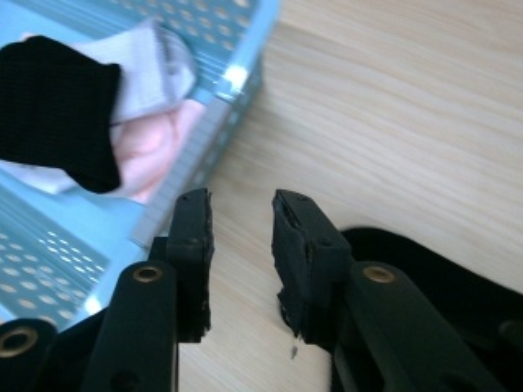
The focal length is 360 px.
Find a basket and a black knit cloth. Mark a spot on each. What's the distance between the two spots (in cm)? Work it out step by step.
Basket: at (36, 249), depth: about 25.9 cm
Black knit cloth: at (41, 90), depth: about 25.2 cm
Gap across the image: about 11.4 cm
Depth gap = 25.9 - 25.2 = 0.7 cm
Distance = sqrt(gap across the image^2 + depth gap^2) = sqrt(11.4^2 + 0.7^2) = 11.4 cm
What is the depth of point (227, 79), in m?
0.17
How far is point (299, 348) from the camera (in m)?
0.22
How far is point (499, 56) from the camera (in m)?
0.23
